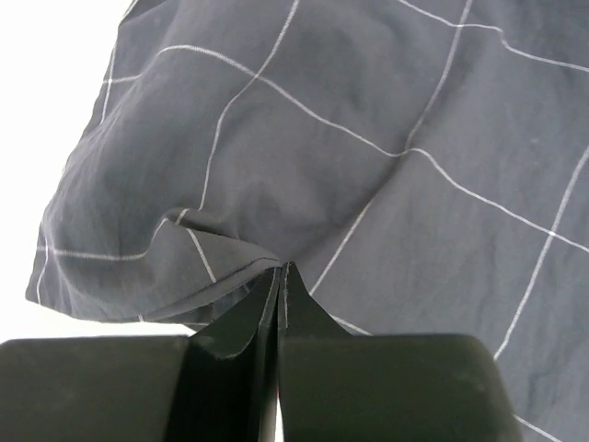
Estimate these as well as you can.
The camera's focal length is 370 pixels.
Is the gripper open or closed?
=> It is closed.
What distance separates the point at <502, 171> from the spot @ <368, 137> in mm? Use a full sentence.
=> The distance separating the point at <502, 171> and the spot @ <368, 137> is roughly 71 mm.
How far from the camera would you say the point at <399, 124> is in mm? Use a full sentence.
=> The camera sees the point at <399, 124> at a depth of 186 mm.
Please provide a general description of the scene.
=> A dark grey cloth with a grid of thin white lines lies loosely folded on a white surface. The dark fingers of a gripper extend from the bottom edge of the image, and their tips meet at a fold of the cloth.
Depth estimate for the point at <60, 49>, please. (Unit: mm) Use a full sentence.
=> From where the picture was taken, the point at <60, 49> is about 193 mm away.
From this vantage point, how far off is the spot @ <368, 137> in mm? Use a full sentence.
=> The picture puts the spot @ <368, 137> at a depth of 183 mm.
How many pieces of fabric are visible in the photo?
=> There is one piece of fabric visible.
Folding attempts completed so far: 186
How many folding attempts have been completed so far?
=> 186 folding attempts
